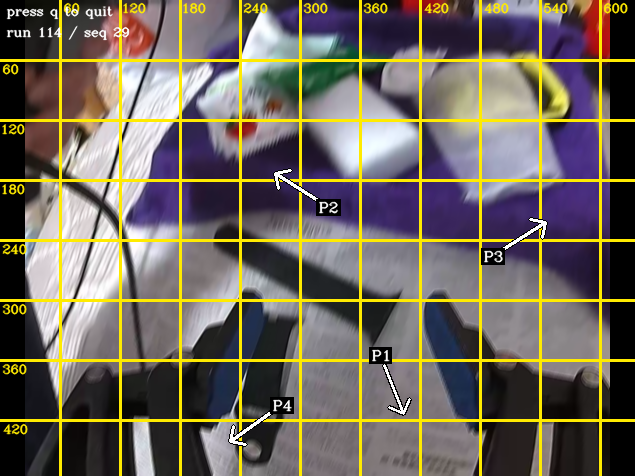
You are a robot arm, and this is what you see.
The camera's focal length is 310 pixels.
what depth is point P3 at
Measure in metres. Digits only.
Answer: 0.127
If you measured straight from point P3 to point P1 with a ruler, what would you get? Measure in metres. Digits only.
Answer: 0.122
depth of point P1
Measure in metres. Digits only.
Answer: 0.142
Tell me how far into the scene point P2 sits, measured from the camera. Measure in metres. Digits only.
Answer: 0.188
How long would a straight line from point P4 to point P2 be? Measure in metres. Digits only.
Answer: 0.168
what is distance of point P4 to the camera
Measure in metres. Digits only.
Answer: 0.156
